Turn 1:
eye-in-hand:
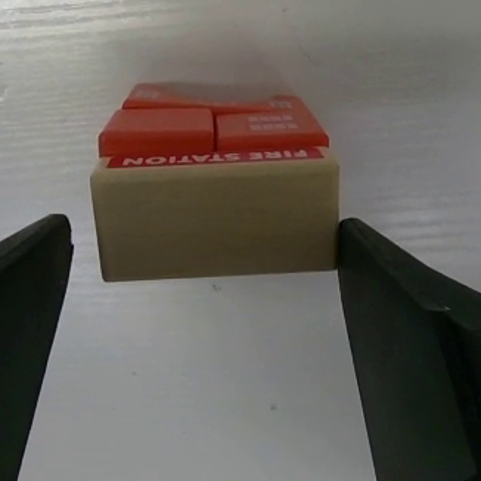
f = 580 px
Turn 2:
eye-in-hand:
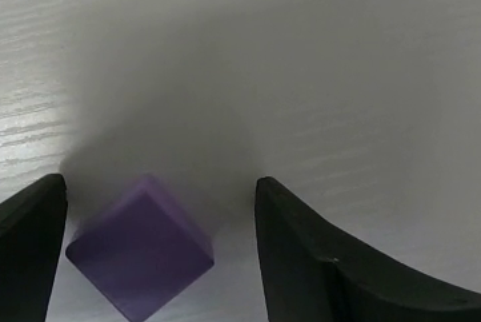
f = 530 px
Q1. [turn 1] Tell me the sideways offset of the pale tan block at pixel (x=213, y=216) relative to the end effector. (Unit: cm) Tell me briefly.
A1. Probably 0.3cm to the right.

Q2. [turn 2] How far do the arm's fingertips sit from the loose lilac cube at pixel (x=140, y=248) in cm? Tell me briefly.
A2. About 1.9cm.

